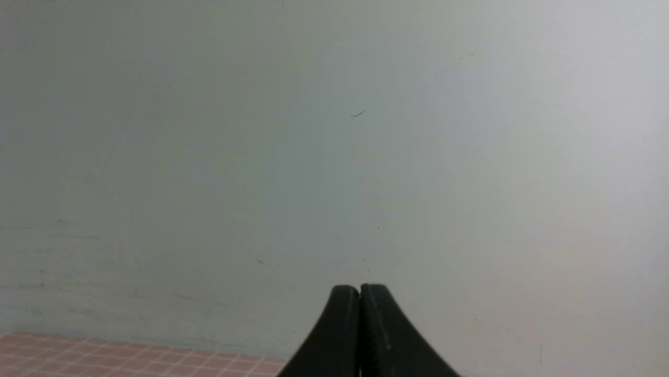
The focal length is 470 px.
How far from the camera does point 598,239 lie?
0.596 metres

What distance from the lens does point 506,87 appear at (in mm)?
579

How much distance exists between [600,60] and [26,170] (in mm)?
757

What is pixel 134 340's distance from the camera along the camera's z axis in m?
0.681

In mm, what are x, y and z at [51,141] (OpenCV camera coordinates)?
(-396, -75, 645)

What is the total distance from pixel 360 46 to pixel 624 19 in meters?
0.310

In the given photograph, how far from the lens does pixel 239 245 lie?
0.641 metres

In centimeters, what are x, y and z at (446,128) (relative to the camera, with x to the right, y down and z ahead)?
(12.7, -8.6, 59.2)

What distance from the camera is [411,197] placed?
60.9 centimetres

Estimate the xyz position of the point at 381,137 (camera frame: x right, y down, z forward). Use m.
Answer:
(0.047, -0.076, 0.601)

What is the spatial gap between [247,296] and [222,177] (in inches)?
6.56

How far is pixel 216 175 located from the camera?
630 millimetres

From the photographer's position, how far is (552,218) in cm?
59.7

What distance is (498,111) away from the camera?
0.584m

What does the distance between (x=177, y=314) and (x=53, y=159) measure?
27.1 cm

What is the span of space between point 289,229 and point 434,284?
8.05 inches

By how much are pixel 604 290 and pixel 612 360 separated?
0.310 ft

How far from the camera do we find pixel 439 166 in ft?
1.968
